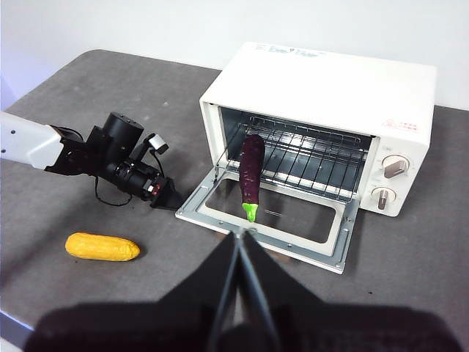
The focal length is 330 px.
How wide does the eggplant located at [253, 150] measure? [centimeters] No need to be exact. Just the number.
4
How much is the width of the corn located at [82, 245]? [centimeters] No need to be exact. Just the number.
4
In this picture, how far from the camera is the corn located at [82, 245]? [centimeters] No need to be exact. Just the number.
57
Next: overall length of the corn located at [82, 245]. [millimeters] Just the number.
127
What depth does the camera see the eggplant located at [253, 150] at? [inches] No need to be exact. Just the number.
24
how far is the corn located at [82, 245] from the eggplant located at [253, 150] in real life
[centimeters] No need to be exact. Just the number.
34
